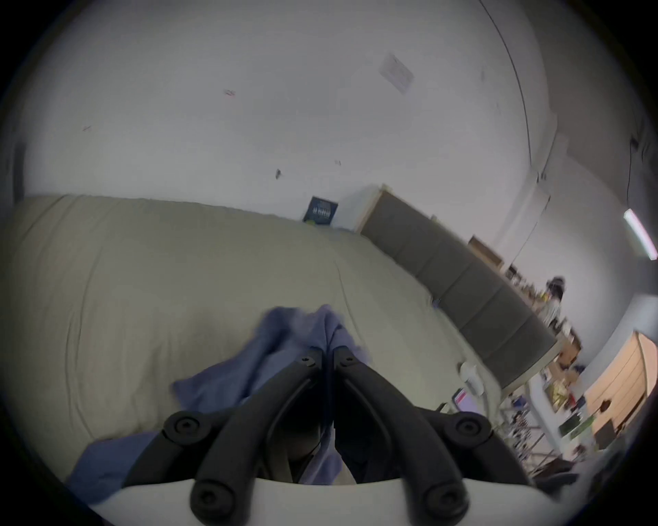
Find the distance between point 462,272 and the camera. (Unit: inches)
27.5 inches
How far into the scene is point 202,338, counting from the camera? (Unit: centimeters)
26.5 centimeters
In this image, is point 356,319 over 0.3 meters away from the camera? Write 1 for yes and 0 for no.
1
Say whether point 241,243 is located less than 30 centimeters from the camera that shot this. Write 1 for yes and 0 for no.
0
